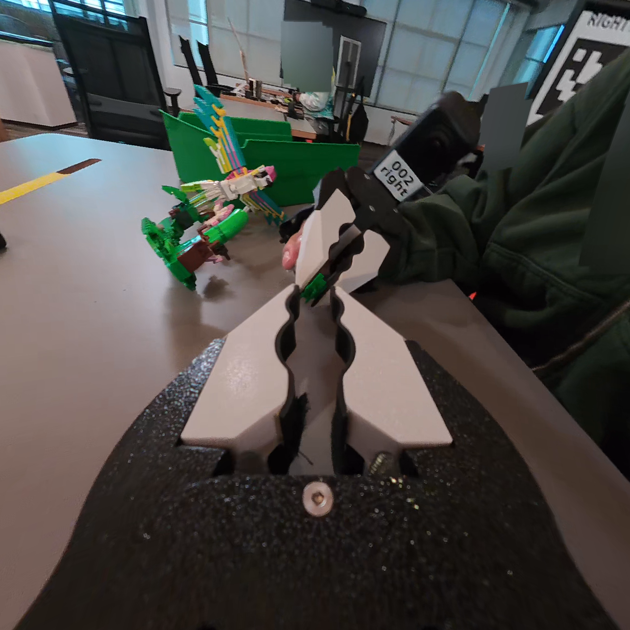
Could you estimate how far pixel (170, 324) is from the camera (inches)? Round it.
9 in
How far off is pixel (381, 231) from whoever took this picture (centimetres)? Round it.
23 cm
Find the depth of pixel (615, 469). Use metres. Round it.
0.19 m
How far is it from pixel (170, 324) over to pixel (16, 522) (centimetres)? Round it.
13 cm
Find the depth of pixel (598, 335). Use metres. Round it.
0.21 m
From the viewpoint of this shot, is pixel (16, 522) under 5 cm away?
no
